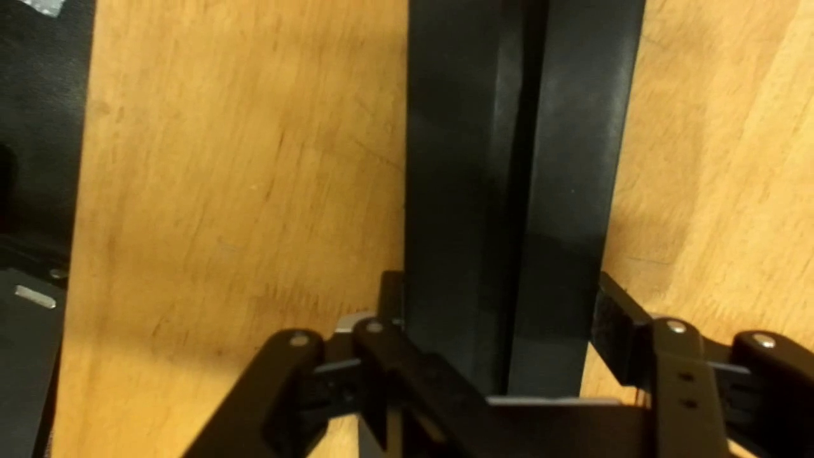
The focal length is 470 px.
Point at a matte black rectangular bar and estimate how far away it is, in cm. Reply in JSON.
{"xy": [594, 26], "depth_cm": 12.4}
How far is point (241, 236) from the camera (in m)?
0.17
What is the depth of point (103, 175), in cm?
16.5
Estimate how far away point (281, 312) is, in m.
0.18
